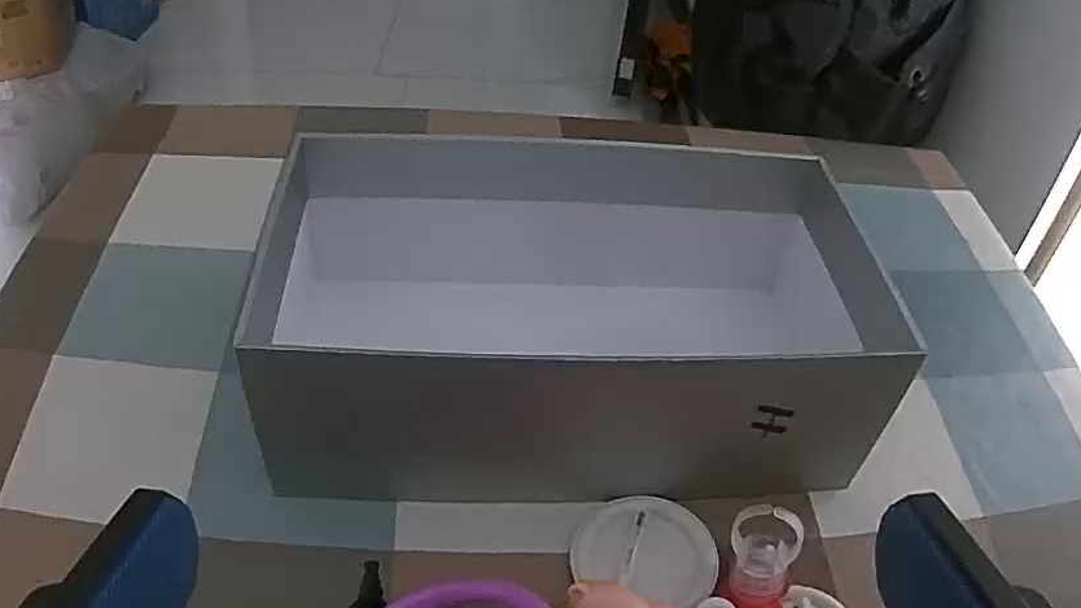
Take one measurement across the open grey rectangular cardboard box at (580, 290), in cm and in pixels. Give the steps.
Real span ~ 11.8 cm
Edge pixels: (580, 138), (580, 502)
Apparent span = 502 - 138 = 364 px
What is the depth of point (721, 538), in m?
0.225
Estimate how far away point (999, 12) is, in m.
0.477
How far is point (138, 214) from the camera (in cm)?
30.7
